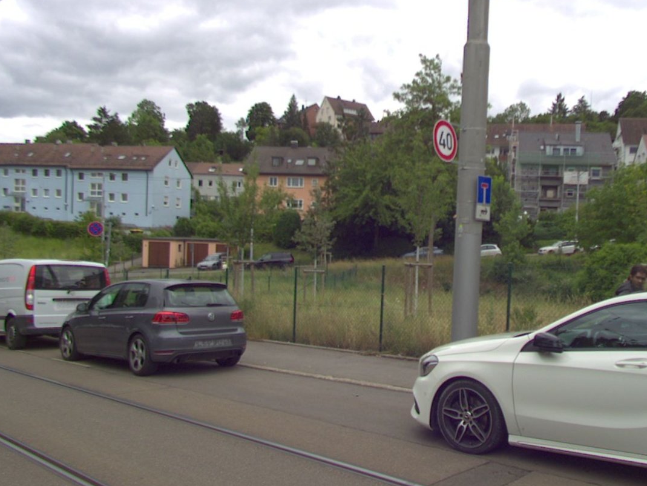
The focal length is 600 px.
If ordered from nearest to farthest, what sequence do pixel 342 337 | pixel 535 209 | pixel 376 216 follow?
pixel 342 337
pixel 376 216
pixel 535 209

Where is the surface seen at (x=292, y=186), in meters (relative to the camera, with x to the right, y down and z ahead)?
(-3.93, -7.13, 79.97)

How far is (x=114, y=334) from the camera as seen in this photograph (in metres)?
9.83

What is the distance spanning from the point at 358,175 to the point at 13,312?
48814 mm

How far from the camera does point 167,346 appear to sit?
907 centimetres

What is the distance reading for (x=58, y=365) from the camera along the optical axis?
10992mm

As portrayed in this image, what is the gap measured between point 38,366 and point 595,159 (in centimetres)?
7653

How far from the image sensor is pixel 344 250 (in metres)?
59.2

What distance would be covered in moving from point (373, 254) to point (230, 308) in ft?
163

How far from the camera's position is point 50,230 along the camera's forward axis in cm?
7410

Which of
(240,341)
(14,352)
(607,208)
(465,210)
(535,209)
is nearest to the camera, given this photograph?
(465,210)

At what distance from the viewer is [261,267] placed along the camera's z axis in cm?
5454

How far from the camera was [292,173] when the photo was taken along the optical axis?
7947 centimetres

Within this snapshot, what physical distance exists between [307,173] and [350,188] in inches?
978

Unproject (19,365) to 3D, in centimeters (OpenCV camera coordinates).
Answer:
(-523, 207, 1103)

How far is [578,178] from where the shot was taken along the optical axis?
248 ft

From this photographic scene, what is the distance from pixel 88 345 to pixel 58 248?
66541 mm

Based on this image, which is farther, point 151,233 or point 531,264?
point 151,233

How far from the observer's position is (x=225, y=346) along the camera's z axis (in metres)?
9.57

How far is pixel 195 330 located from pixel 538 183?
75023 mm

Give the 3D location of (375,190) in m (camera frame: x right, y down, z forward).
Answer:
(4.84, -4.63, 54.76)

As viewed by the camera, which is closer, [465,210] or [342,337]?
[465,210]

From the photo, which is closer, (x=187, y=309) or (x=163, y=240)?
(x=187, y=309)
